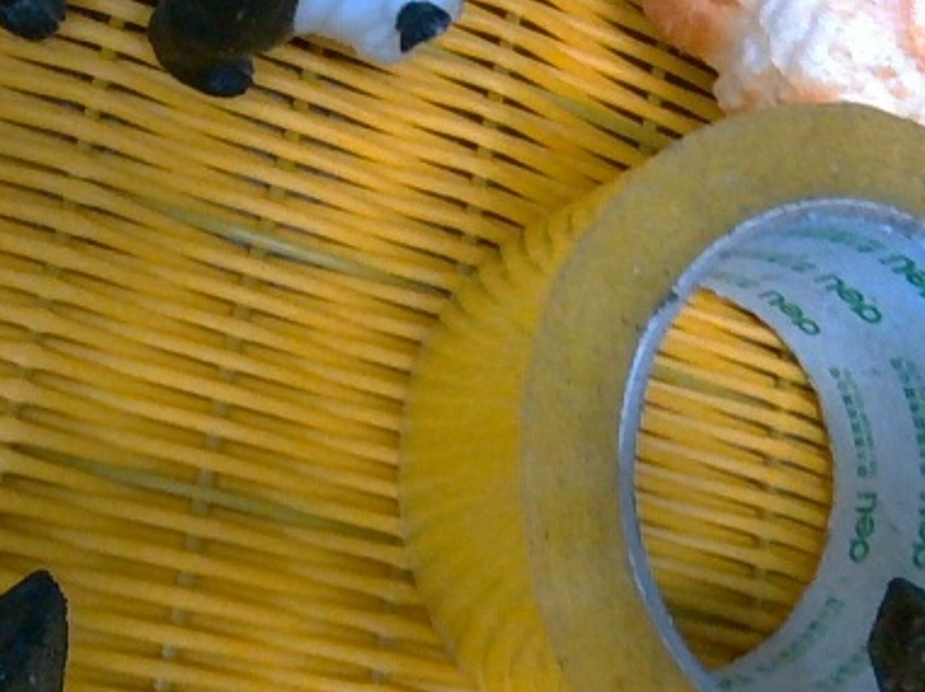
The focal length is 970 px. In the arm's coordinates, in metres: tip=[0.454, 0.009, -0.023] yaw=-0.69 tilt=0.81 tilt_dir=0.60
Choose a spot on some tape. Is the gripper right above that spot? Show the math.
Tape: at (923, 297)
Where the gripper would land: (317, 634)
Offset right in the image ≈ 0.088 m
Offset up in the image ≈ 0.055 m
Image right, in the arm's axes = (cos(yaw), sin(yaw)) = (cos(-0.69), sin(-0.69)) = (0.771, -0.637)
Image up, in the arm's axes = (-sin(yaw), cos(yaw)) = (0.637, 0.771)
Move = offset right × image right + offset up × image up = 0.088 × (0.771, -0.637) + 0.055 × (0.637, 0.771) = (0.103, -0.014) m
New position = tip + move = (0.454, 0.009) + (0.103, -0.014) = (0.557, -0.005) m
Distance to move = √(0.103² + (-0.014)²) = 0.104 m
Lined up (within 0.02 m)? 0.104 ≥ 0.02, so no
